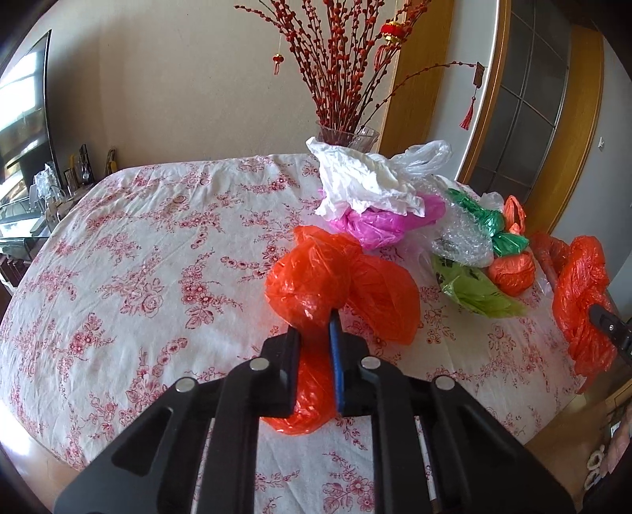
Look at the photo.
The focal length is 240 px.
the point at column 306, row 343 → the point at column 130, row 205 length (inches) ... 10.6
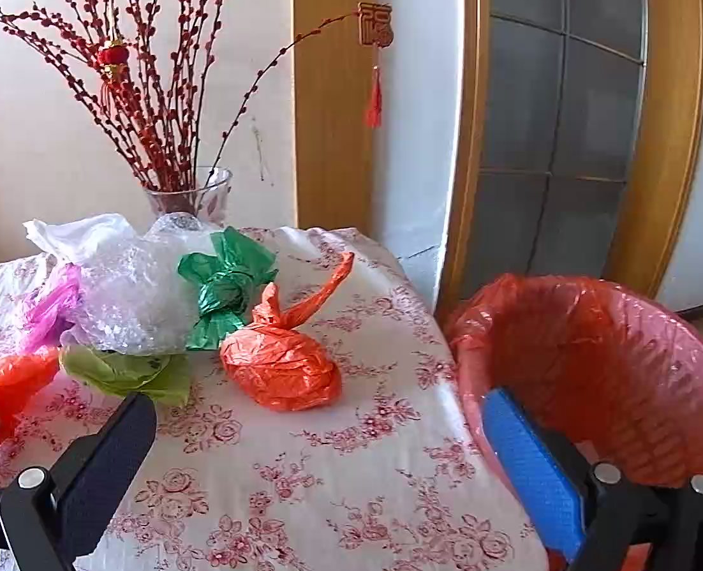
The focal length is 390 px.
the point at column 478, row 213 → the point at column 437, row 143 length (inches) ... 20.3
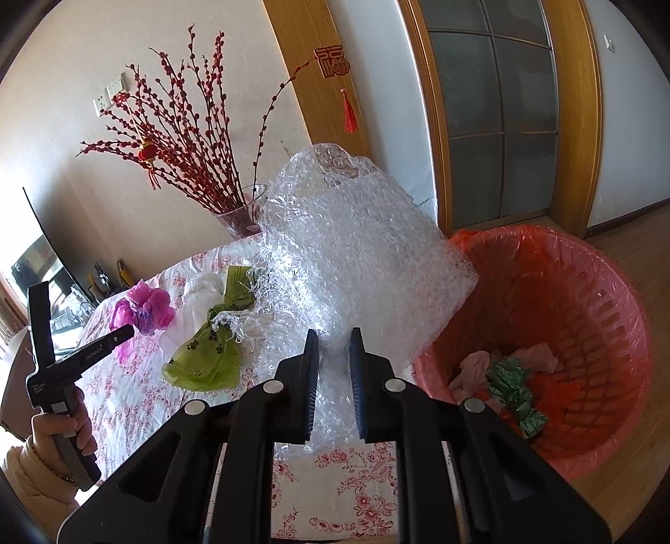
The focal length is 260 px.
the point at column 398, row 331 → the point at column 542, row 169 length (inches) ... 61.7
